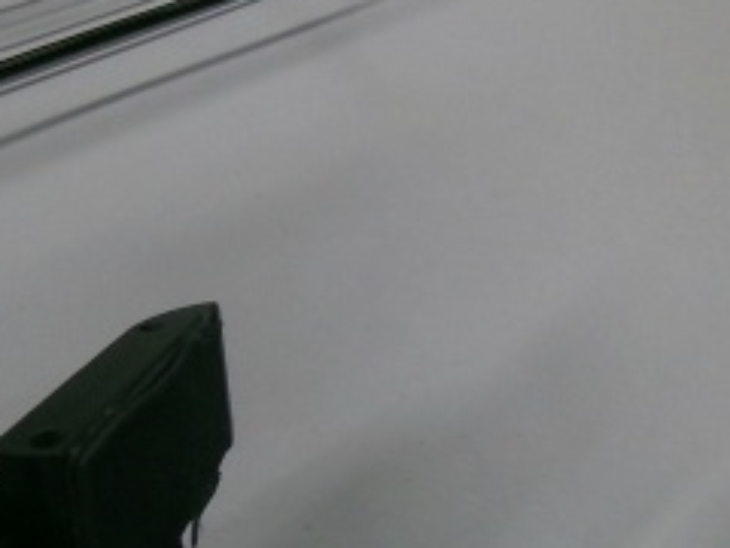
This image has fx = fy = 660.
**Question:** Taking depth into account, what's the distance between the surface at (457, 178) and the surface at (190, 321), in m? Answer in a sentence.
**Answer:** The surface at (457, 178) and the surface at (190, 321) sit about 0.111m from each other.

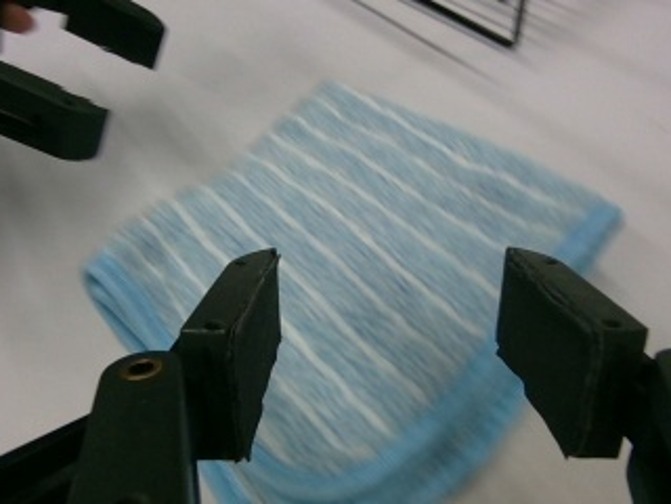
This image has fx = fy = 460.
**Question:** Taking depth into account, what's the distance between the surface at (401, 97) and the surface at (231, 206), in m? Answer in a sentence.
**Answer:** The surface at (401, 97) and the surface at (231, 206) sit about 0.107m from each other.

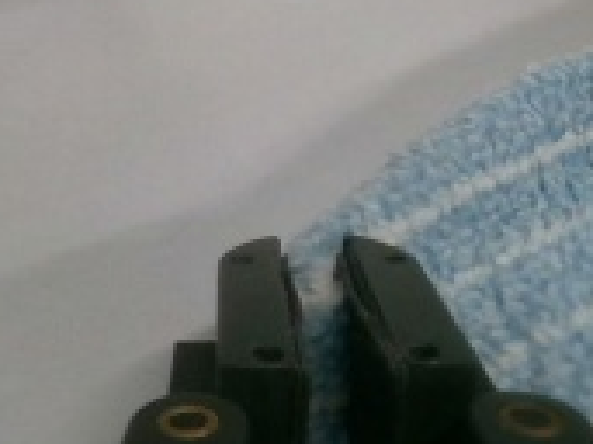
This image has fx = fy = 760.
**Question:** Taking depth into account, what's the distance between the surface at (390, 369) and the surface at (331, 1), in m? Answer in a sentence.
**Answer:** The surface at (390, 369) and the surface at (331, 1) sit about 0.106m from each other.

